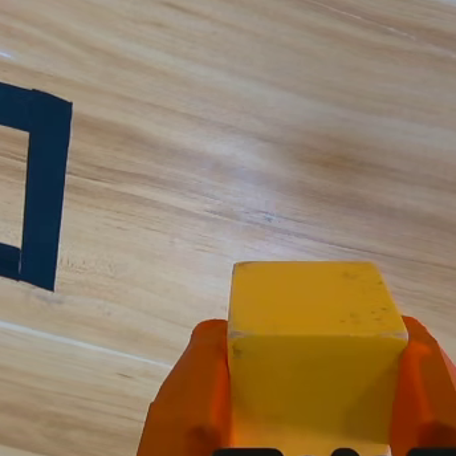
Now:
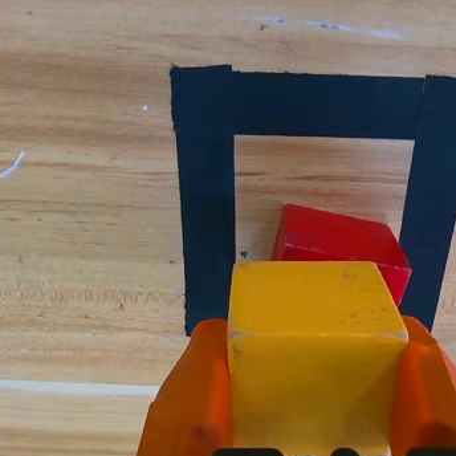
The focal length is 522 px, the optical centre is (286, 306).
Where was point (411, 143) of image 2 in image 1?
[27, 134]
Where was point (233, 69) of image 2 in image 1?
out of view
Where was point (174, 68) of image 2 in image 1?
out of view
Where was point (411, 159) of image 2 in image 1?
[28, 146]
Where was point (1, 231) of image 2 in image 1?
out of view
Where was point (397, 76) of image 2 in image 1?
[13, 85]
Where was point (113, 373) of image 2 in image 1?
out of view
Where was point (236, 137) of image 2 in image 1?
out of view
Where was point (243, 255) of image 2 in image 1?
out of view
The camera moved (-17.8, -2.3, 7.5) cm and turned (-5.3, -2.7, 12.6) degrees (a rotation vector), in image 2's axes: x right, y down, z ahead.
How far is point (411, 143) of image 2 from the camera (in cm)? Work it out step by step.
Match in image 1: (27, 134)
Lens distortion: small
Without the rotation = (27, 134) rotated by (5.3, 2.7, -12.6) degrees = (13, 143)
Shift in x = 13 - 411 = -398 px
Pixels from centre = 13 - 286 = -273 px
Depth = (focal length × move right - pixels from centre × move ahead) / shift = (522 × (-17.8) - (-273) × 7.5) / (-398) = (-9291.6 - (-2047.5)) / (-398) = -7244.1 / (-398) = 18.2 cm
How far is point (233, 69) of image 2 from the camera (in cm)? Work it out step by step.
Match in image 1: out of view, so can't triangulate
Depth ≈ 16.8 cm
